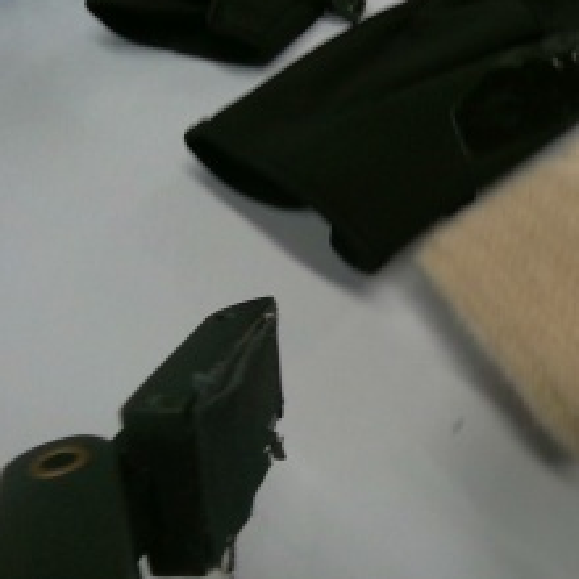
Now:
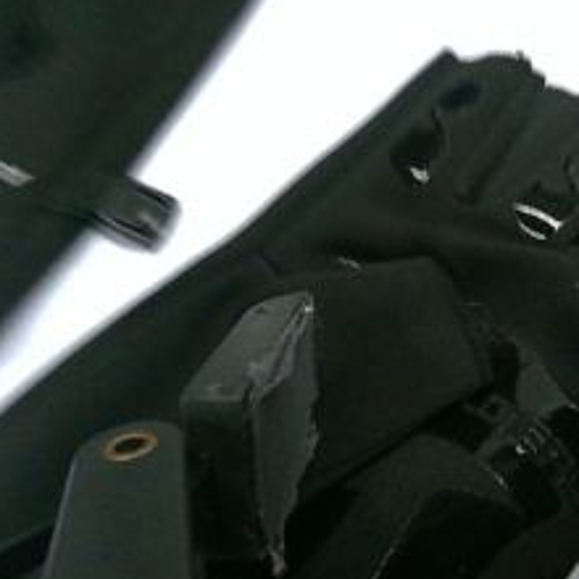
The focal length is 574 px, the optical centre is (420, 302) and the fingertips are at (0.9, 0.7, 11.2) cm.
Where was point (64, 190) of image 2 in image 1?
out of view
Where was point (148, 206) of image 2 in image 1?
[353, 2]
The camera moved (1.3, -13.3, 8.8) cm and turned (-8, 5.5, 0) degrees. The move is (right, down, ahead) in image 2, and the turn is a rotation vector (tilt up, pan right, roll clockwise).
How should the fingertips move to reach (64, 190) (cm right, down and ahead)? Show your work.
Match in image 1: out of view, so can't triangulate
Depth by eye ≈ 13.4 cm
Right of the camera = (x - centre x) × depth / focal length = (64 - 420) × 13.4 / 574 = -8.3 cm
Down from the camera = (y - centre y) × depth / focal length = (190 - 302) × 13.4 / 574 = -2.6 cm
Offset = (right, down, depth) - fingertips = (-8.3, -2.6, 13.4) - (0.9, 0.7, 11.2) = (-9.2, -3.3, 2.2) cm
Between the fingers? no
